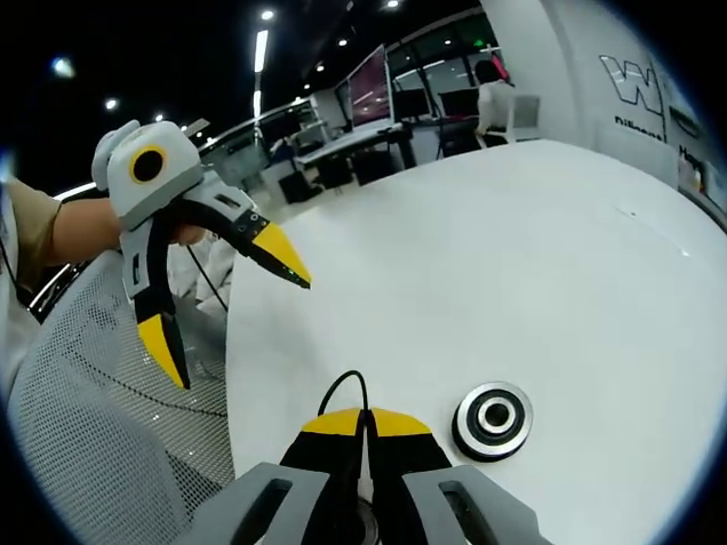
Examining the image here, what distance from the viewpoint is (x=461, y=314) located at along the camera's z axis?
17.3 cm

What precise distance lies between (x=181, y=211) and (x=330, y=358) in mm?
168

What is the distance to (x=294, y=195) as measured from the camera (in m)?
3.094

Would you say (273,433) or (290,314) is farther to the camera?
(290,314)

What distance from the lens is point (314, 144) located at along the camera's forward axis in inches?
28.40

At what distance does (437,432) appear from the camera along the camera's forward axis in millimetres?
110

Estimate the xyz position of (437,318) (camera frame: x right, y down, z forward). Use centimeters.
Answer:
(5.6, 3.5, 17.7)

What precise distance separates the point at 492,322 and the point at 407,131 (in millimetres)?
574

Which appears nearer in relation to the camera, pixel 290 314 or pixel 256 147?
pixel 290 314

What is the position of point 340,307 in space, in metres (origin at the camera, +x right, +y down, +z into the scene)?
(-0.021, 0.032, 0.219)

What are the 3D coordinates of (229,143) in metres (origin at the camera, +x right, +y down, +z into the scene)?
(-2.402, -2.362, 3.427)

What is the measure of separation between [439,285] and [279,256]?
13.6 cm

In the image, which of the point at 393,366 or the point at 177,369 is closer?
the point at 177,369

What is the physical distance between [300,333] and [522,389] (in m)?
0.182

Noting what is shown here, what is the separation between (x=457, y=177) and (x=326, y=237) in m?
0.279

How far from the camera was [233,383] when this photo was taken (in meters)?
0.177

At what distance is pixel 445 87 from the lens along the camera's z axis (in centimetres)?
260.2

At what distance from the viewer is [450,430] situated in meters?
0.108

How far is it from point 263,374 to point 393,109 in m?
0.572

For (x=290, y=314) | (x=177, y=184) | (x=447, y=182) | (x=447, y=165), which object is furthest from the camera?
(x=447, y=165)

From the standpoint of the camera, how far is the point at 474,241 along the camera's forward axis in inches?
9.50

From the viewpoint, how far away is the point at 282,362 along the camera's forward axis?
7.24 inches

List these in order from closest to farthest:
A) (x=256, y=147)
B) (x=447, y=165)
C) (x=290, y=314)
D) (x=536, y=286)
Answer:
(x=536, y=286), (x=290, y=314), (x=447, y=165), (x=256, y=147)
